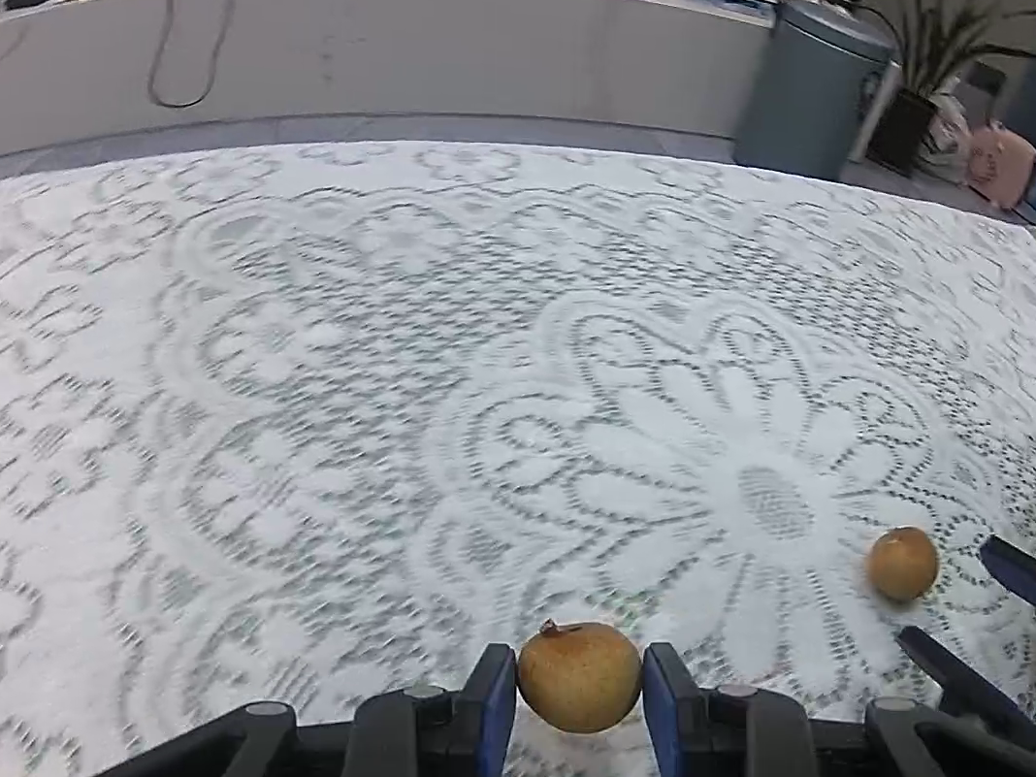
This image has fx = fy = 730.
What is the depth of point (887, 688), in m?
0.223
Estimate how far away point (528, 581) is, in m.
0.221
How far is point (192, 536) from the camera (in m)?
0.201
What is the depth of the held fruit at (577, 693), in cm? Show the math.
Real size ~ 2.3 cm
Edges: (576, 733), (581, 623)
Size in the image = sqrt((581 - 576)**2 + (733 - 623)**2) = 110 px
Depth = focal length * real size / size in the image = 730 * 2.3 / 110 = 15.3 cm
